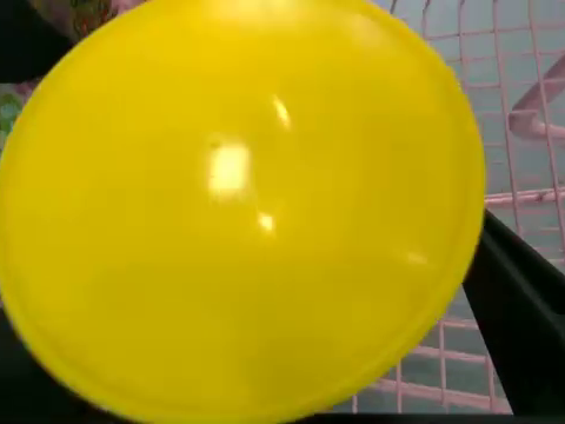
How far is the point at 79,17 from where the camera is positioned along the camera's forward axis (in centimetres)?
31.8

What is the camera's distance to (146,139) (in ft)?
0.232

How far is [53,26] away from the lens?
344 millimetres

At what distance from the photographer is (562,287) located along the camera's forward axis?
8.3cm

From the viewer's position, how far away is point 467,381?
0.695 m

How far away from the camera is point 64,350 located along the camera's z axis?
6.0 centimetres

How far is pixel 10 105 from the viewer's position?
9.36 inches
